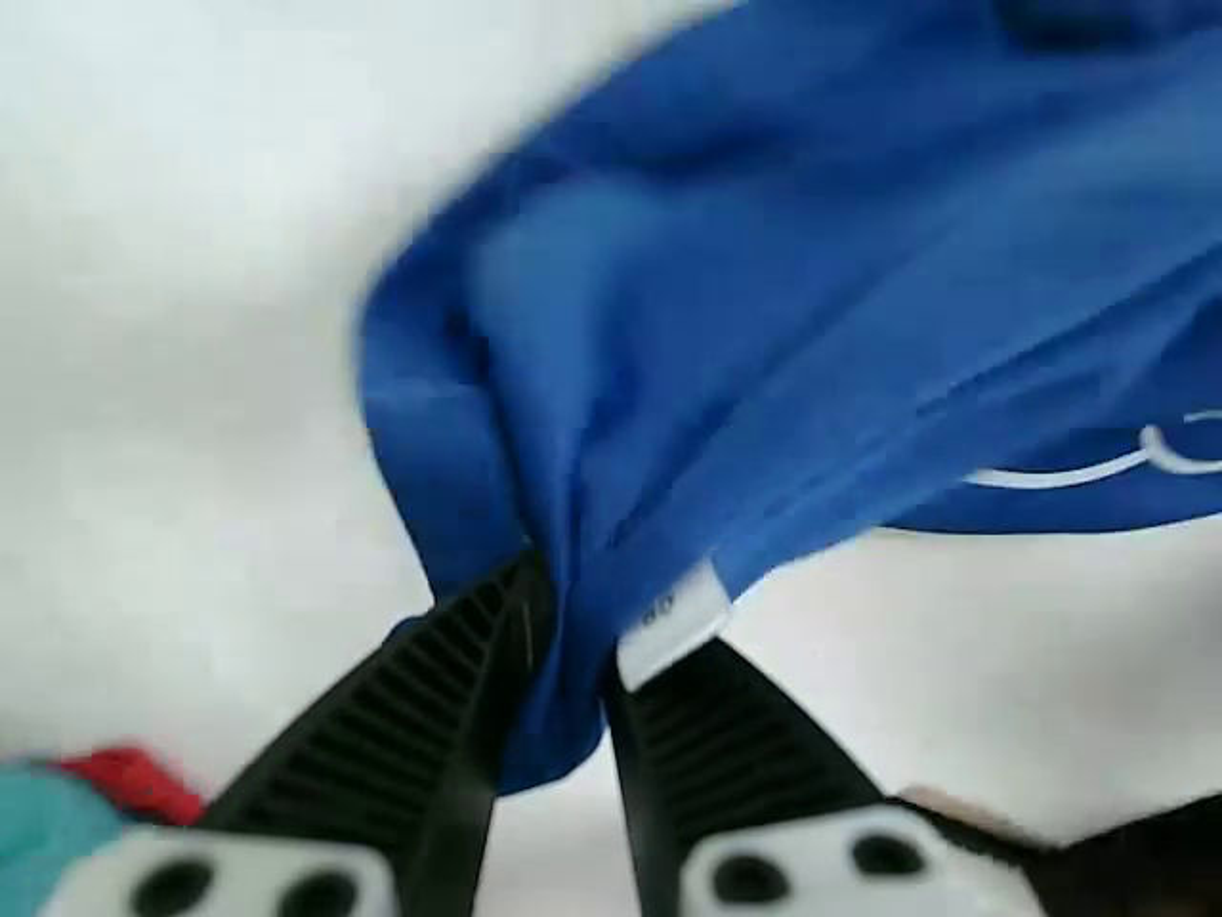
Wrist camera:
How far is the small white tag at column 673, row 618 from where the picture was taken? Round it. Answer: 0.11 metres
